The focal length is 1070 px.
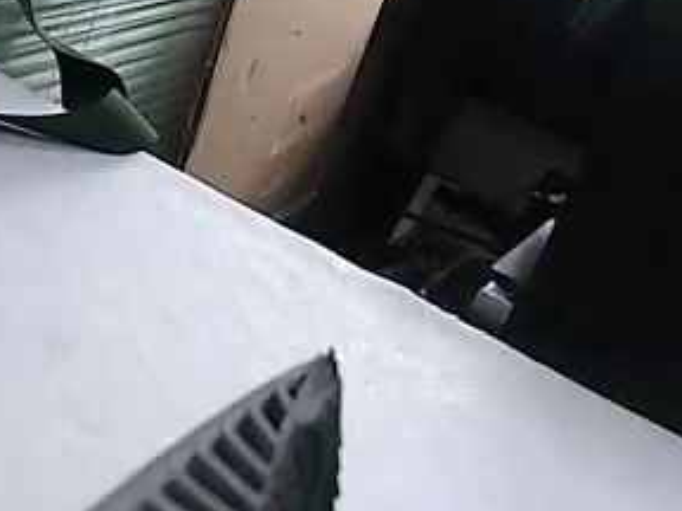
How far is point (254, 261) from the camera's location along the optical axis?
52.2 cm

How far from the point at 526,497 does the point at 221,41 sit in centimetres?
74.3

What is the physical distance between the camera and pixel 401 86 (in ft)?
6.13

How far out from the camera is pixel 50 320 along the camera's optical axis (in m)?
0.44

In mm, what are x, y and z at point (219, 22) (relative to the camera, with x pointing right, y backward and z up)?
(-125, -1085, 238)

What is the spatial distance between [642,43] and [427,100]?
4.597 feet

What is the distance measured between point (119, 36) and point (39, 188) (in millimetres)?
486

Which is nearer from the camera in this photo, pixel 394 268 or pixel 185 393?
pixel 185 393

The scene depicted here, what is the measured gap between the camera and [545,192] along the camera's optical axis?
1.93 m

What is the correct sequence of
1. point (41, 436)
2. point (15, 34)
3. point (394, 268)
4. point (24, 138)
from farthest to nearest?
point (394, 268), point (15, 34), point (24, 138), point (41, 436)

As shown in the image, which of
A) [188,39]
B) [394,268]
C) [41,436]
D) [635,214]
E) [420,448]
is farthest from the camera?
[394,268]

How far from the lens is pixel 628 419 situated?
51.5 centimetres

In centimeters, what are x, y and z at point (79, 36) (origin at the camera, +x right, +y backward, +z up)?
(-22.2, -91.4, 18.7)

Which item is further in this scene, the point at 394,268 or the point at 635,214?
the point at 394,268

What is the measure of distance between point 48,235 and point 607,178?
33.8 cm

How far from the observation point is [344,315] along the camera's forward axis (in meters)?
0.51

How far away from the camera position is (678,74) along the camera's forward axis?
1.910 feet

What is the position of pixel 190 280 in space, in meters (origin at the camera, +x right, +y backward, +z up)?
(-0.068, -0.493, -0.011)

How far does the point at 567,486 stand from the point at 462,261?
1.52 metres

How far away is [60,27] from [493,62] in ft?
3.79

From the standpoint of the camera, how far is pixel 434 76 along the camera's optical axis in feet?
6.36

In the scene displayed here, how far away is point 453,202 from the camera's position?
2037 mm
